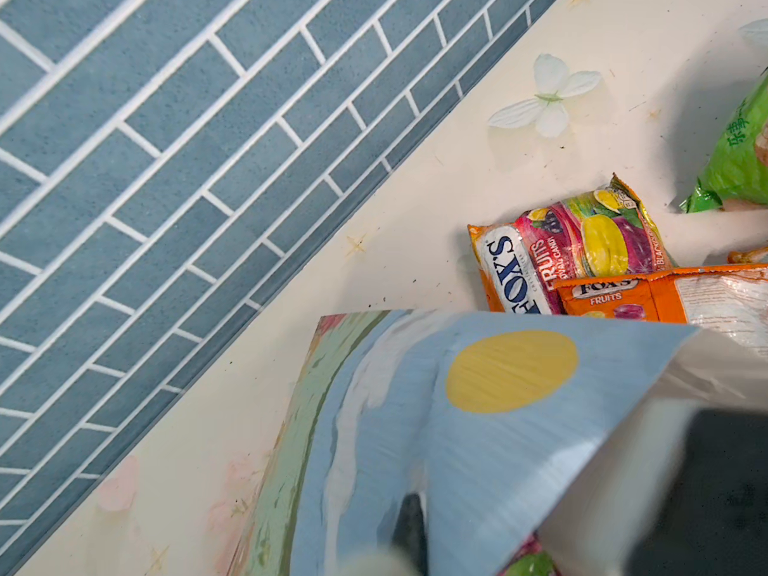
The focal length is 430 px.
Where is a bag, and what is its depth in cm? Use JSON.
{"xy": [594, 234], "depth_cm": 32.7}
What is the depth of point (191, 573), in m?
0.376
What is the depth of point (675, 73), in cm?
41.5
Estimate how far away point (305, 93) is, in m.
0.399
